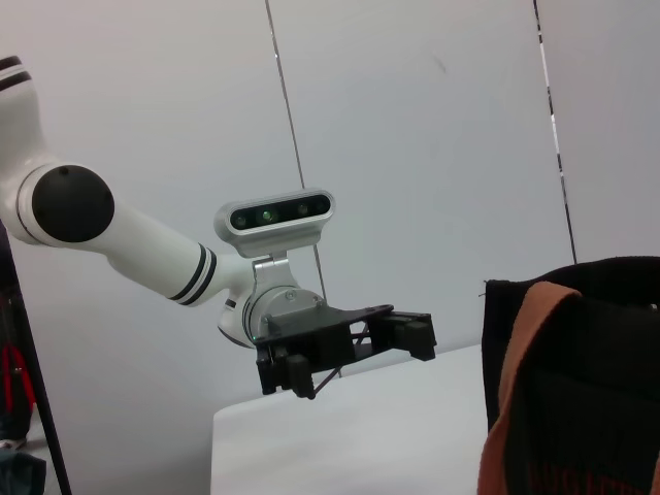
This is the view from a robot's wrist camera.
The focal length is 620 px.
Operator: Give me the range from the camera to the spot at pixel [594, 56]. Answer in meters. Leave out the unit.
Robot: 0.917
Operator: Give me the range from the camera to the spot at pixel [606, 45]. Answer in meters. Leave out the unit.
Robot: 0.908
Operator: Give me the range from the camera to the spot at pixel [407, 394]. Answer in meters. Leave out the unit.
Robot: 0.791
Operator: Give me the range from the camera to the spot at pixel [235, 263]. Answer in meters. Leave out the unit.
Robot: 0.584
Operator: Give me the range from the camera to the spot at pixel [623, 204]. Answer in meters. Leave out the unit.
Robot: 0.936
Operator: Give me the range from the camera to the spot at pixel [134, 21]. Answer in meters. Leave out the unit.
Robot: 0.848
